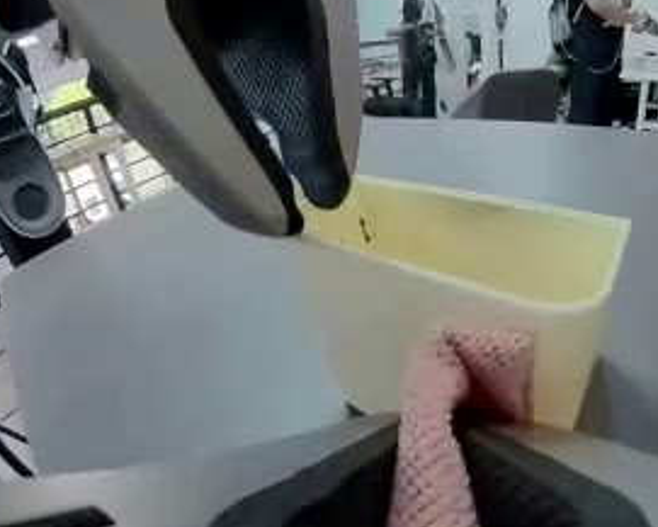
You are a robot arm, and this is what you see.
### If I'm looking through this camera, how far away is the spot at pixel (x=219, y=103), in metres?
0.095

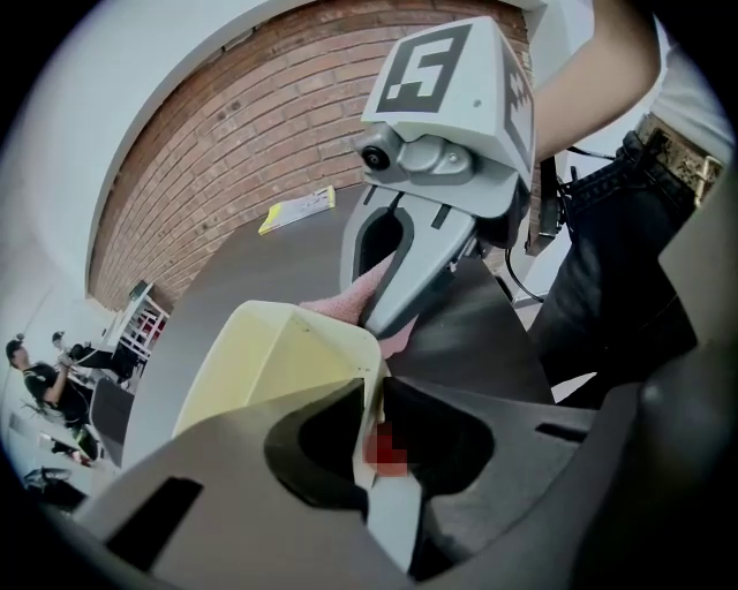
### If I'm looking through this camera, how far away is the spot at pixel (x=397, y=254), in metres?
0.098

